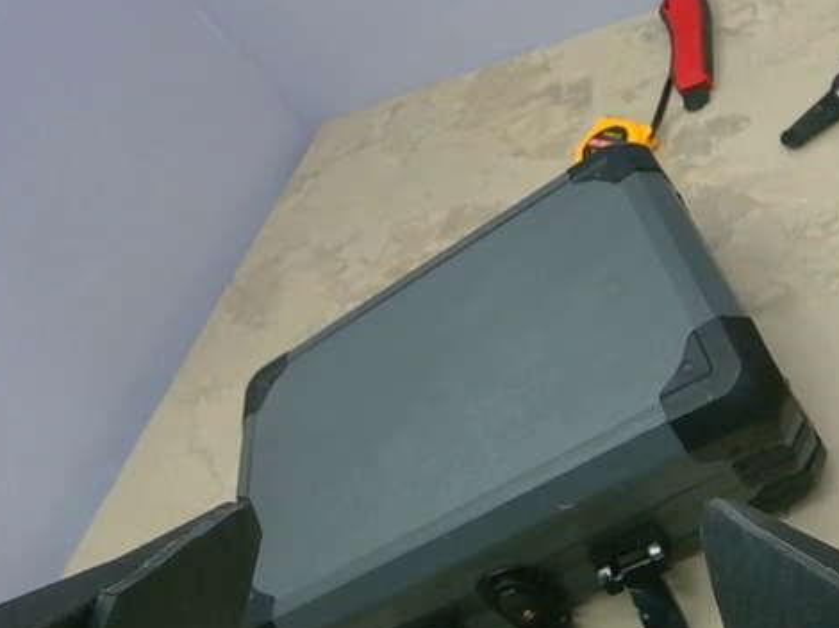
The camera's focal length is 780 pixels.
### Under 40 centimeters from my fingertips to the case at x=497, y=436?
yes

